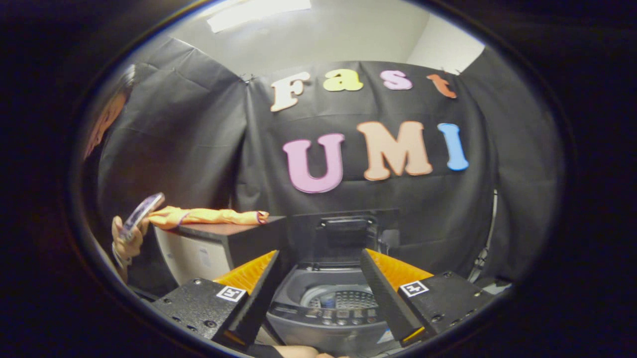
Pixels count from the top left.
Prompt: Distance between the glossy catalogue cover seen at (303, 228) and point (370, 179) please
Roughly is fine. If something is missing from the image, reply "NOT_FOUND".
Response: NOT_FOUND

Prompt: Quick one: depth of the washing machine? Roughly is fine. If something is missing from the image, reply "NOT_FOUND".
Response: 15 inches.

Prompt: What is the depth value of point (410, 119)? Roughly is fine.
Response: 25 inches.

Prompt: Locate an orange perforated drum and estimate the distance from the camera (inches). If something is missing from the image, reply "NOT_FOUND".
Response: NOT_FOUND

